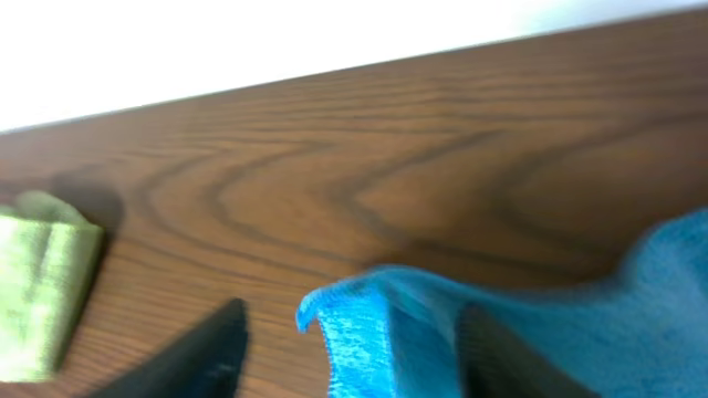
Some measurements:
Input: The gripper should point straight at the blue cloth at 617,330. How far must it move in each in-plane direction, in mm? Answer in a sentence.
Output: The sideways and vertical offset from the gripper's axis to the blue cloth at 617,330 is 103 mm to the right and 33 mm down.
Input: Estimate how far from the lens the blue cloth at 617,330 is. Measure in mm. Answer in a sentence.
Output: Seen from the camera, the blue cloth at 617,330 lies at a depth of 138 mm.
